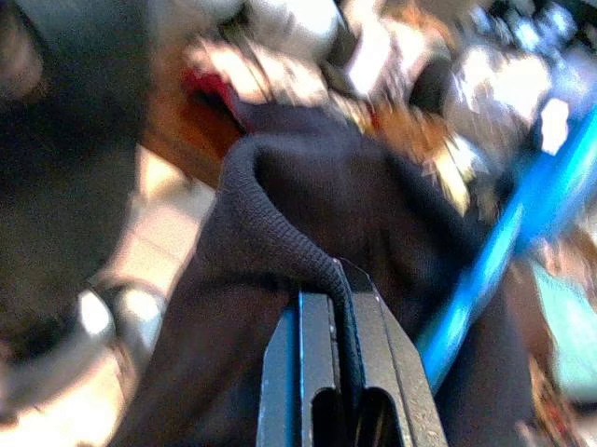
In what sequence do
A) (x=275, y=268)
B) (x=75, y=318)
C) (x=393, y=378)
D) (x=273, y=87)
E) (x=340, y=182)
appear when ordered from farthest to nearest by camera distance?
(x=273, y=87)
(x=75, y=318)
(x=340, y=182)
(x=275, y=268)
(x=393, y=378)

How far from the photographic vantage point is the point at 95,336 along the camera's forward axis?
40.9 cm

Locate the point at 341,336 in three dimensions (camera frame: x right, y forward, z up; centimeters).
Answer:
(0.9, 7.7, -2.4)

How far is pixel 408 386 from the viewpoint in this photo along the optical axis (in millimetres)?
64

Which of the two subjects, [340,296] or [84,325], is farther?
[84,325]

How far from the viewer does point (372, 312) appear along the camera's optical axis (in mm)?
78

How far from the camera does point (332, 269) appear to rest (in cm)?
8.4

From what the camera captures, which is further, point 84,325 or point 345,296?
point 84,325

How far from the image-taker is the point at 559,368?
79.1cm

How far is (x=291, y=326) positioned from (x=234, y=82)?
571mm

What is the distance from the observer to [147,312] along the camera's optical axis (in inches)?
19.10

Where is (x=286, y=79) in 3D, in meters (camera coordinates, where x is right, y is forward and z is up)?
(-0.018, 0.574, 0.214)

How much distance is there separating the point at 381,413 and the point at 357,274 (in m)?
0.03

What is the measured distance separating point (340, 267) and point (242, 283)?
0.116 ft

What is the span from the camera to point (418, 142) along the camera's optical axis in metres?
0.88

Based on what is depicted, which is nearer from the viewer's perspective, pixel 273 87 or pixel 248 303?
pixel 248 303

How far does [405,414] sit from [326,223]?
76 mm

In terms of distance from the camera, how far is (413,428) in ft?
0.20

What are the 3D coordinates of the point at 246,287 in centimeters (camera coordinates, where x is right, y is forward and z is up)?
(-1.5, 10.9, -2.0)

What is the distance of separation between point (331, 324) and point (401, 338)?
0.55 inches

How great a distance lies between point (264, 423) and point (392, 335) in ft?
0.10

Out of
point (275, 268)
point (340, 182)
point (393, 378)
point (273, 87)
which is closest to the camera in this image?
point (393, 378)

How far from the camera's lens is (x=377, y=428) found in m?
0.07
